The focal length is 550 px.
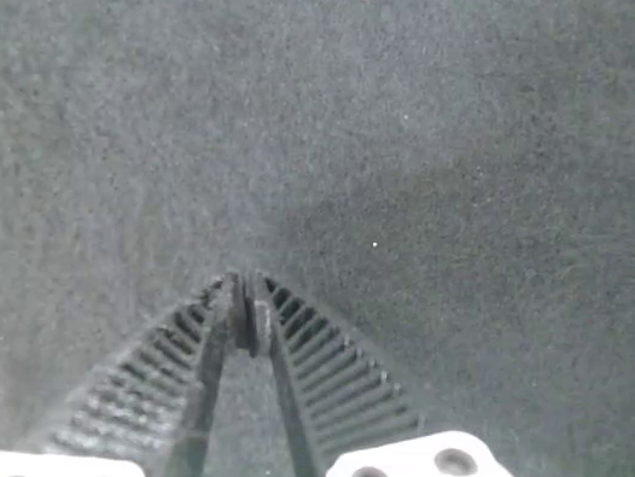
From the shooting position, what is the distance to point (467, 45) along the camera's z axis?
0.454ft

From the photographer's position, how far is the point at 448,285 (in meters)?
0.143

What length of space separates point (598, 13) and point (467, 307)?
0.261 feet

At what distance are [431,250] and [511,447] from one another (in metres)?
0.054

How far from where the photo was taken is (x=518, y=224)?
142 millimetres

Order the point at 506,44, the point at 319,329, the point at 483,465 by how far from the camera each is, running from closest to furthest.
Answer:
the point at 483,465 → the point at 319,329 → the point at 506,44

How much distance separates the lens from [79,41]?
0.458 ft

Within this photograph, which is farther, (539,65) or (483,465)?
(539,65)

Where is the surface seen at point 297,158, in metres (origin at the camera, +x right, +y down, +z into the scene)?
(-0.005, -0.021, 0.141)

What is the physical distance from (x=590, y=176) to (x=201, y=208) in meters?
0.099

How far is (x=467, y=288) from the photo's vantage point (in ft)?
0.469

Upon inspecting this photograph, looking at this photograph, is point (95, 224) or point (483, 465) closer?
point (483, 465)

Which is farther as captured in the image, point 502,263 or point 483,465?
point 502,263

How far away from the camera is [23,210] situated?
0.470 ft

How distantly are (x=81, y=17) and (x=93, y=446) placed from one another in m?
0.111

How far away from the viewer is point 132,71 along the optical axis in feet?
0.459

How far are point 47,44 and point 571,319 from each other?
153 millimetres

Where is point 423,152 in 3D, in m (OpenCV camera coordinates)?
(0.027, -0.022, 0.141)

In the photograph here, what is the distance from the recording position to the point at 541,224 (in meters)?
0.142

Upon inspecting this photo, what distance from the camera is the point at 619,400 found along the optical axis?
5.72 inches

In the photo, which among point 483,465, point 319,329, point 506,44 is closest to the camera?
point 483,465

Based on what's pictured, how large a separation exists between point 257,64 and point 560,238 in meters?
0.089

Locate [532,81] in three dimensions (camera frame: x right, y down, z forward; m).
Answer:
(0.054, -0.039, 0.139)
